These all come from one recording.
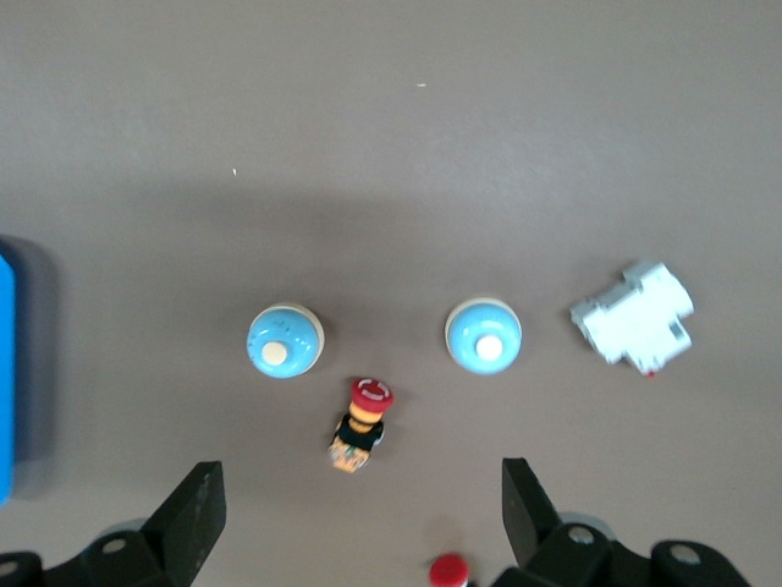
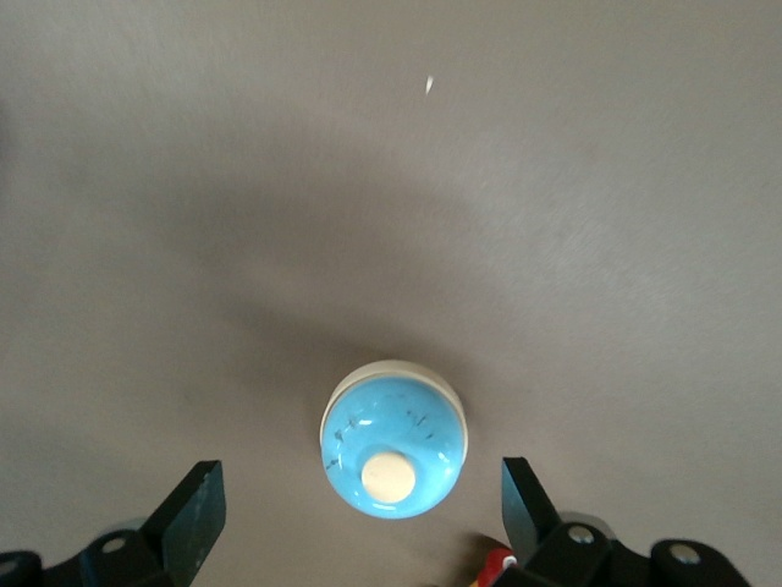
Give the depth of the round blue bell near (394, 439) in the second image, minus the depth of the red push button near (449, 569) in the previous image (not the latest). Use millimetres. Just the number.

-268

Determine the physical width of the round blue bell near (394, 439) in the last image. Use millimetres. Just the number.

58

